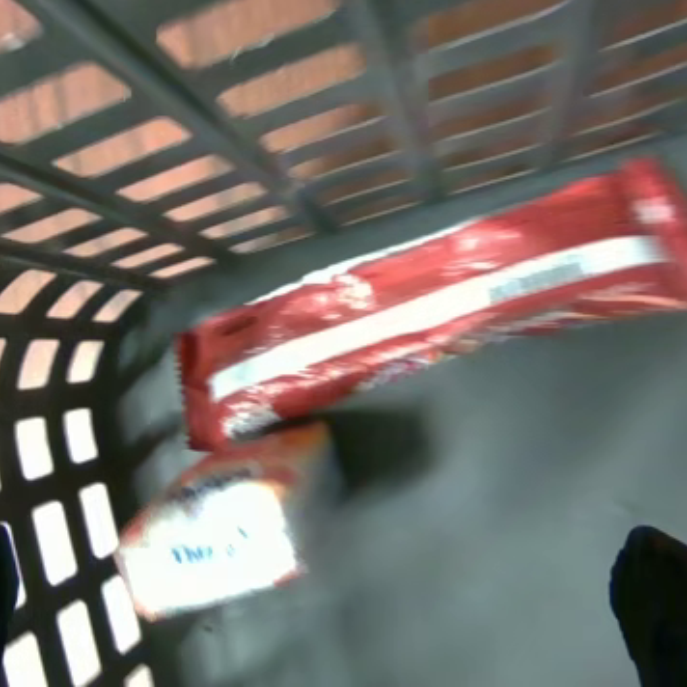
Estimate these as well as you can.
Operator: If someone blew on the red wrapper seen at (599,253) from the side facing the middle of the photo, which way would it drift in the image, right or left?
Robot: right
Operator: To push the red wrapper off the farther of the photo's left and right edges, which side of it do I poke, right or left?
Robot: right
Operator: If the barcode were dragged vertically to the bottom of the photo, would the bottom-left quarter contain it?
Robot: no
